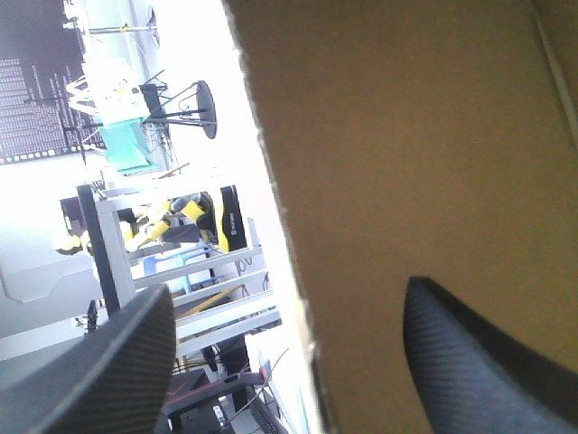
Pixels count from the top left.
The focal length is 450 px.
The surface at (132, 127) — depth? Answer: Roughly 3.56 metres.
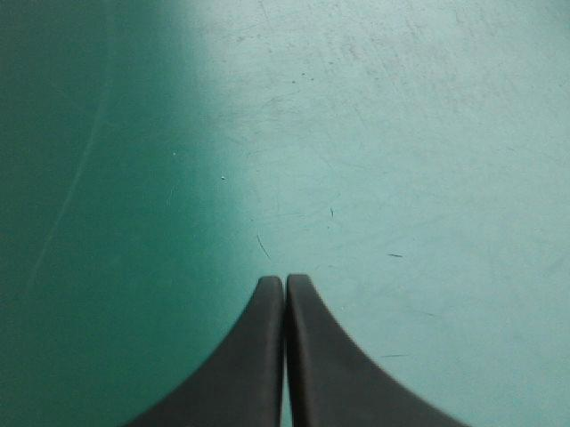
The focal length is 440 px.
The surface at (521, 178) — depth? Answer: Roughly 0.32 metres.
